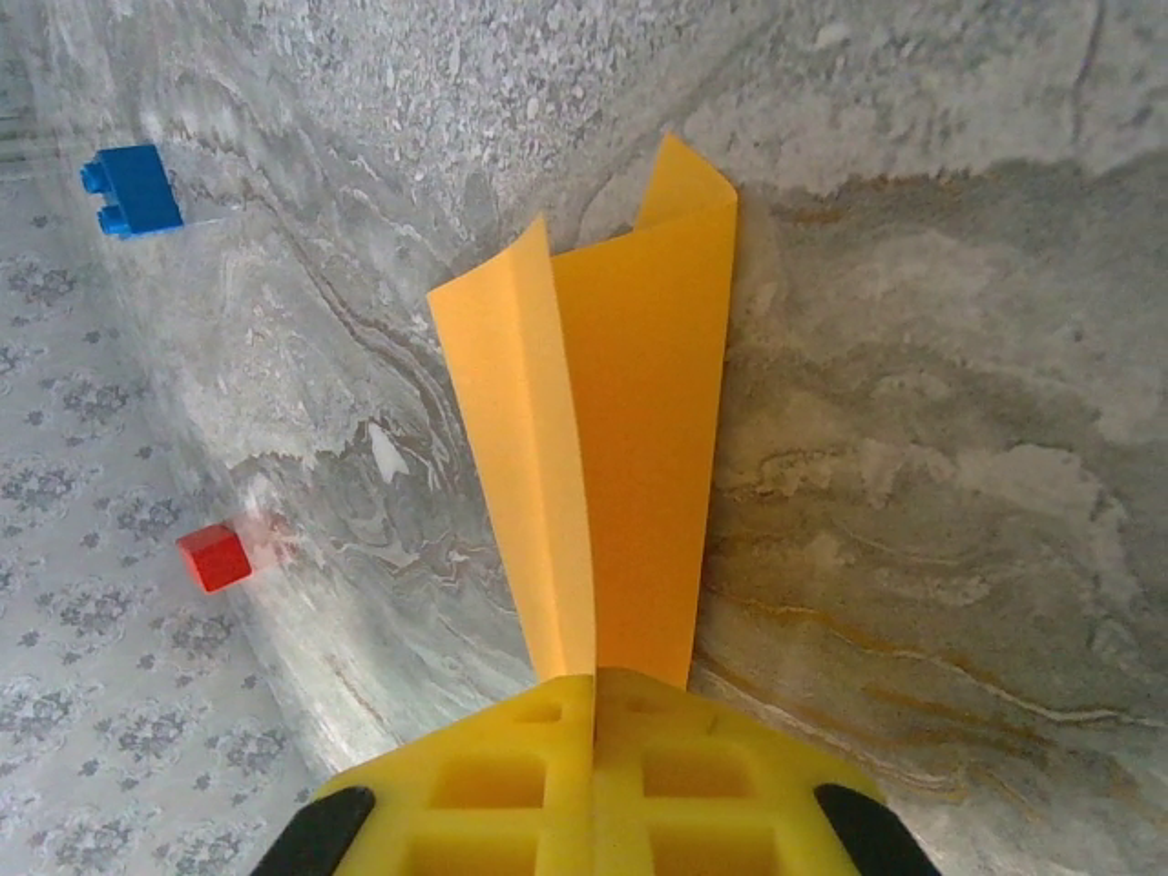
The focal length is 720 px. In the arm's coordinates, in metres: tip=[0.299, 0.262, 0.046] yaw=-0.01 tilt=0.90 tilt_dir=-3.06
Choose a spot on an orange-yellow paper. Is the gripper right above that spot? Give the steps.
Orange-yellow paper: at (581, 351)
Where the gripper would land: (740, 610)
Offset right in the image ≈ -0.019 m
Offset up in the image ≈ 0.041 m
Image right, in the arm's axes = (cos(yaw), sin(yaw)) = (cos(-0.01), sin(-0.01)) = (1.000, -0.010)
Image up, in the arm's axes = (-sin(yaw), cos(yaw)) = (0.010, 1.000)
Move = offset right * image right + offset up * image up = -0.019 * (1.000, -0.010) + 0.041 * (0.010, 1.000) = (-0.019, 0.041) m
Goal = tip + move = (0.299, 0.262) + (-0.019, 0.041) = (0.280, 0.303) m
Length of the move = sqrt((-0.019)^2 + 0.041^2) = 0.045 m
Lined up (within 0.02 m)? 0.045 >= 0.02, so no
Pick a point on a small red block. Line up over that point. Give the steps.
Small red block: at (212, 552)
Where the gripper would land: (740, 610)
Offset right in the image ≈ -0.388 m
Offset up in the image ≈ -0.206 m, after correcting for the viewing angle (in raw pixels, the point is above the landing spot)
Image right, in the arm's axes = (cos(yaw), sin(yaw)) = (cos(-0.01), sin(-0.01)) = (1.000, -0.010)
Image up, in the arm's axes = (-sin(yaw), cos(yaw)) = (0.010, 1.000)
Move = offset right * image right + offset up * image up = -0.388 * (1.000, -0.010) + (-0.206) * (0.010, 1.000) = (-0.390, -0.202) m
Goal = tip + move = (0.299, 0.262) + (-0.390, -0.202) = (-0.091, 0.060) m
Length of the move = sqrt((-0.390)^2 + (-0.202)^2) = 0.439 m
Lined up already (within 0.02 m)? 0.439 >= 0.02, so no
